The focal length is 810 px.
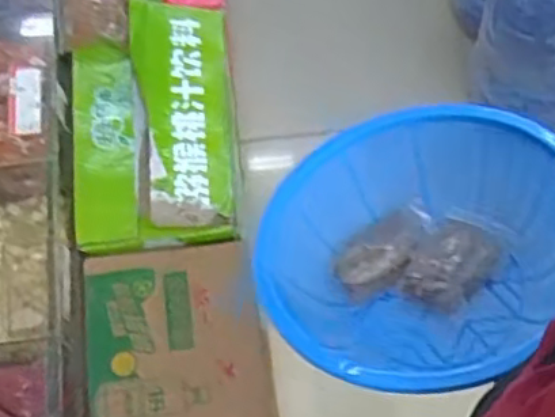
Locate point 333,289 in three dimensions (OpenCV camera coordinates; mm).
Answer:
(62, 91, 898)

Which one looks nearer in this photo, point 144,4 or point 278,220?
point 278,220

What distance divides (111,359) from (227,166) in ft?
0.831

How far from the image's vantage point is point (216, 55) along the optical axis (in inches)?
39.30

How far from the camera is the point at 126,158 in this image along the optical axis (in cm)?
95.2

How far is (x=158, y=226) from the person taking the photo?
35.76 inches

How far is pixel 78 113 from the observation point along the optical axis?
981 millimetres

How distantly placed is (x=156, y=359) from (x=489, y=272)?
0.371 metres

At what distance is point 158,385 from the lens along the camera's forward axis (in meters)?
0.857

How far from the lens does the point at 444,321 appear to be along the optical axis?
0.841m

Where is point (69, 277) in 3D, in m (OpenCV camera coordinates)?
(-0.225, 0.076, 0.893)

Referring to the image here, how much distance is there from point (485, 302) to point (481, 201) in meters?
0.120

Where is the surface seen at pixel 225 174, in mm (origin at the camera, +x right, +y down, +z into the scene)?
(-59, -39, 944)

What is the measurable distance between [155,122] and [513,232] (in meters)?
0.432

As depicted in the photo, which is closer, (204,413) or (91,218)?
(204,413)

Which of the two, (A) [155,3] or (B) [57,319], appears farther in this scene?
(A) [155,3]

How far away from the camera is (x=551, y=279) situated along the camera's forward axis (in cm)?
82.6

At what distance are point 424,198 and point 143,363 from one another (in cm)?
36.1

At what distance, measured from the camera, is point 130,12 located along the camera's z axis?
3.268ft

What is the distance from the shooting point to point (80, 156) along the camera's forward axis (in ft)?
3.200

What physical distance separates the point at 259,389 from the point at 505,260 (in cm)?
30.2
